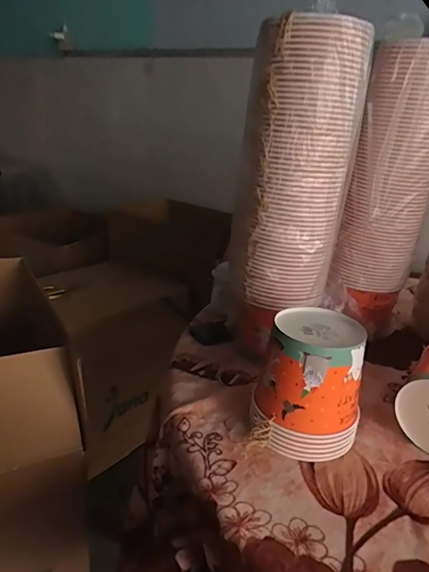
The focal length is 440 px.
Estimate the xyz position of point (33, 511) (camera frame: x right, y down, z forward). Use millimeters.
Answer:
(-363, 452, 858)

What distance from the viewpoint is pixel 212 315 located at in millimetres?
987

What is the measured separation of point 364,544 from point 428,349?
14.00 inches

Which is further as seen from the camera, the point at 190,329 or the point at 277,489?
the point at 190,329

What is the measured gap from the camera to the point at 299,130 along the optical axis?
0.671 m

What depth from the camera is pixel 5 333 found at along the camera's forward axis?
1.326 metres

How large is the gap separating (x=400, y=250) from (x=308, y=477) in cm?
51.0

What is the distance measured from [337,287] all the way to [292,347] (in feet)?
1.061

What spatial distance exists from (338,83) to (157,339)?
43.45 inches

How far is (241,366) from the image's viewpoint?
2.700 ft

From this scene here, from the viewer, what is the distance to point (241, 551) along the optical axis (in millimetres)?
484

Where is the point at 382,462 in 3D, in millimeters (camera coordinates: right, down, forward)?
(243, 255, 620)

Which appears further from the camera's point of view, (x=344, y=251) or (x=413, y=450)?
(x=344, y=251)

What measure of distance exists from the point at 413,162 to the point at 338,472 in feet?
1.825

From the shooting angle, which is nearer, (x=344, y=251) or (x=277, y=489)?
(x=277, y=489)

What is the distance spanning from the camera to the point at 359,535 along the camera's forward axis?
504mm

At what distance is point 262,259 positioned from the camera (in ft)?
2.479

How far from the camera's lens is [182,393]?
0.738 metres

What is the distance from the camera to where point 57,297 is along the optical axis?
1.369m

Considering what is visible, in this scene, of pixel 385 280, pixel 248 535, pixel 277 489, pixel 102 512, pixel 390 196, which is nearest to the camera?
pixel 248 535

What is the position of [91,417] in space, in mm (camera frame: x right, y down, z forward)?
(-410, 437, 1440)

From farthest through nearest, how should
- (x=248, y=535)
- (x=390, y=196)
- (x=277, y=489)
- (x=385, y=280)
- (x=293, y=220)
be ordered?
(x=385, y=280) > (x=390, y=196) > (x=293, y=220) > (x=277, y=489) > (x=248, y=535)

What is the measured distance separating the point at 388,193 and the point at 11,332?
44.01 inches
